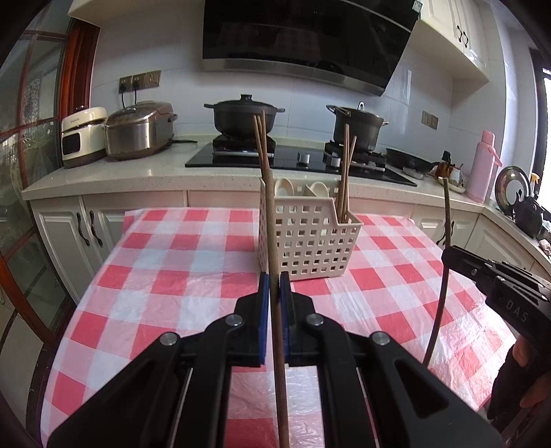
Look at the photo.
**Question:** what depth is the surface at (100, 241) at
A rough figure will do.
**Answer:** About 54 cm from the camera.

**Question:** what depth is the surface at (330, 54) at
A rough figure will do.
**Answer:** About 70 cm from the camera.

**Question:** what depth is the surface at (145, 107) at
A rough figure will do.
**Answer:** About 58 cm from the camera.

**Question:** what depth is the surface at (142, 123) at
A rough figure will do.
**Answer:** About 57 cm from the camera.

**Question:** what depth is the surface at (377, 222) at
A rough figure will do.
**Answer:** About 57 cm from the camera.

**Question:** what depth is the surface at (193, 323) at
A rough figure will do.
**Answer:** About 25 cm from the camera.

